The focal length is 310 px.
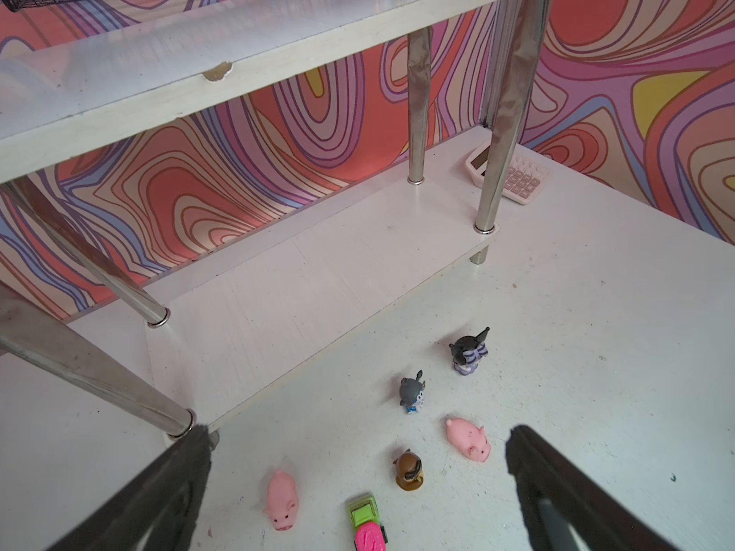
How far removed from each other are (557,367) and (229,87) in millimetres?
442

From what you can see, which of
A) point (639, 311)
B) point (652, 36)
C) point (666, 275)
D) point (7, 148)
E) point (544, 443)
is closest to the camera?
point (544, 443)

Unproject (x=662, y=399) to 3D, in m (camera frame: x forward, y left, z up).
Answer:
(0.367, -0.337, -0.132)

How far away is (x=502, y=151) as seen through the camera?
381 millimetres

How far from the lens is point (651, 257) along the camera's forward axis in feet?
1.610

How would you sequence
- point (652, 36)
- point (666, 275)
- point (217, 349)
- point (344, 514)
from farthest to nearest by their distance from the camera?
1. point (652, 36)
2. point (666, 275)
3. point (217, 349)
4. point (344, 514)

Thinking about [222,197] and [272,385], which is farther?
[222,197]

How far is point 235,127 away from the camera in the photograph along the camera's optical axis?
1.727ft

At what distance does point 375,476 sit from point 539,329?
281mm

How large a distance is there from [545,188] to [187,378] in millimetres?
679

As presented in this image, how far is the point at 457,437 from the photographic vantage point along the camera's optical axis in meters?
0.340

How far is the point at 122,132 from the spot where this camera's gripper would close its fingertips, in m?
0.167

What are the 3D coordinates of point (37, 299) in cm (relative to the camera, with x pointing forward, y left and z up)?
(50.3, 55.8, -3.7)

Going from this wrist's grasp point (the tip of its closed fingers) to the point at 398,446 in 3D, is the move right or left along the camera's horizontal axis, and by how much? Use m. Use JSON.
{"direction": "right", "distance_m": 0.038}

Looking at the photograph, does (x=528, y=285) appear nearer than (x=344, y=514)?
No

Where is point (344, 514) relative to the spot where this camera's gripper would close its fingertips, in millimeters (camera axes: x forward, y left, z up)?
(229, 22, -183)

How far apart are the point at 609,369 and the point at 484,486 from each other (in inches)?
8.30

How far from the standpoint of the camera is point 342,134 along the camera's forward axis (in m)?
0.647

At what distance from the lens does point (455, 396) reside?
0.389 m

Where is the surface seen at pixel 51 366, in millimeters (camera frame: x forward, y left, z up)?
(196, 207, -55)

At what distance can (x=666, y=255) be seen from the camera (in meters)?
0.489

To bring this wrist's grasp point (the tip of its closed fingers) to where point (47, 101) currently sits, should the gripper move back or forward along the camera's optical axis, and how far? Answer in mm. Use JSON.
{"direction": "forward", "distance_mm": 54}

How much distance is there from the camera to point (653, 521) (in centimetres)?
30.3

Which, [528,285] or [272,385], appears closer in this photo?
[272,385]

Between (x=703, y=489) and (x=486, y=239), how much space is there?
323 mm

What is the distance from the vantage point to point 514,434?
0.096 m

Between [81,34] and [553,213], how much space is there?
29.46 inches
